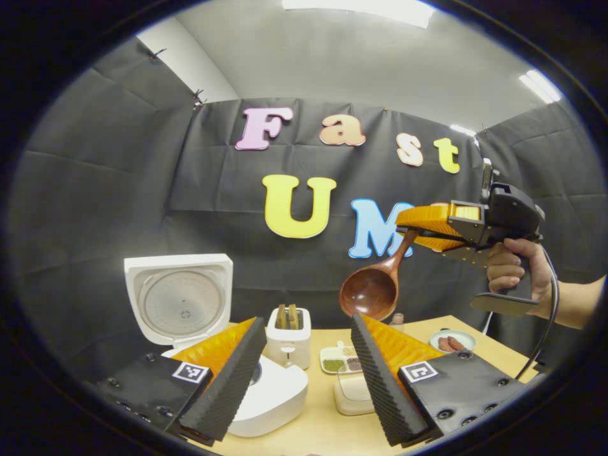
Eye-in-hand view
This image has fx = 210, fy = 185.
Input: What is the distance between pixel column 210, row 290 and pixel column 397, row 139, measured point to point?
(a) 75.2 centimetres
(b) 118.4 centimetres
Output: (b) 118.4 centimetres
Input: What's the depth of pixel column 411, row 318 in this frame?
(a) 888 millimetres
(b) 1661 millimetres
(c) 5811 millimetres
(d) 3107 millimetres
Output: (a) 888 millimetres
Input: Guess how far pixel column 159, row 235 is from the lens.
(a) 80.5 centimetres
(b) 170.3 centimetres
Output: (a) 80.5 centimetres
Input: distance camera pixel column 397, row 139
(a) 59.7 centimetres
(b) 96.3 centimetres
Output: (b) 96.3 centimetres
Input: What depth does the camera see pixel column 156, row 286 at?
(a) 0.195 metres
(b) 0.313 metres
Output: (b) 0.313 metres
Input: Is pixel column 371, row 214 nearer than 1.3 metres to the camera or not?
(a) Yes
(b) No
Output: (a) Yes
